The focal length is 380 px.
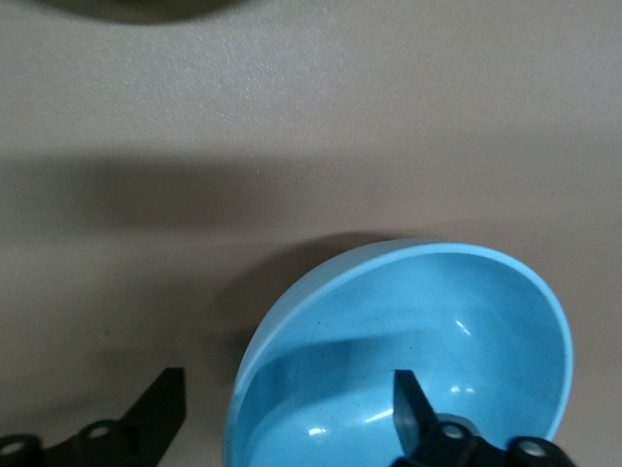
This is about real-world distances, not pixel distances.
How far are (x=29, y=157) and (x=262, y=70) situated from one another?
0.284 feet

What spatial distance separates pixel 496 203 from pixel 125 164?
0.16m

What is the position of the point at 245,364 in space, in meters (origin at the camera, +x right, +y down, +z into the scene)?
(-0.021, 0.039, 0.115)

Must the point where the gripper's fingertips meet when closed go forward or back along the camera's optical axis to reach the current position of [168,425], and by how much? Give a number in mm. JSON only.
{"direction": "back", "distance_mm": 29}

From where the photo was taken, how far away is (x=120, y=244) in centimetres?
14.3

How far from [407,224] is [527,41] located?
9.5 cm

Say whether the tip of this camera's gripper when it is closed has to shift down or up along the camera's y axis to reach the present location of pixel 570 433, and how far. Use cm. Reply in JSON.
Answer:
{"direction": "down", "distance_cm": 6.5}

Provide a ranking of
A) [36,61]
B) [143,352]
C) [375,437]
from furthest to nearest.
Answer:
[375,437], [143,352], [36,61]

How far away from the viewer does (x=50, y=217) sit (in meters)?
0.14

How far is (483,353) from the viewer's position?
177 millimetres

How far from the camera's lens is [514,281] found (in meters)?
0.15

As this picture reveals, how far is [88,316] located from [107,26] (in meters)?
0.11

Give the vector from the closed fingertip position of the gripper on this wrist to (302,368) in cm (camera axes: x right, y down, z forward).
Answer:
(0.5, -0.4, 0.4)

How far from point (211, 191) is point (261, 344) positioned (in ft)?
0.21

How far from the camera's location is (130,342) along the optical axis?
154mm

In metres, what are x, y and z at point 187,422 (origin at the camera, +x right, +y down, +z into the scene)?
(-0.058, 0.084, 0.169)

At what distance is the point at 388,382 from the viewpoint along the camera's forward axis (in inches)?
7.23

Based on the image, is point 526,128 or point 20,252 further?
point 526,128

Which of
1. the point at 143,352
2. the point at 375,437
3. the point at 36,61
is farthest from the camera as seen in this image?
the point at 375,437

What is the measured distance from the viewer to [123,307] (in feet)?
0.49

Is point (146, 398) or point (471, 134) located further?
point (471, 134)

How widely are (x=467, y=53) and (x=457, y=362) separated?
141 mm

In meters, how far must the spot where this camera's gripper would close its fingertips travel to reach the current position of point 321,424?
0.03

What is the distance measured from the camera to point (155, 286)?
150 millimetres

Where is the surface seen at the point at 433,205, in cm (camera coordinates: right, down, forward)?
(5.5, -1.5, 17.3)

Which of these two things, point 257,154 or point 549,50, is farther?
point 549,50

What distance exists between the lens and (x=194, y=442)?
173 millimetres
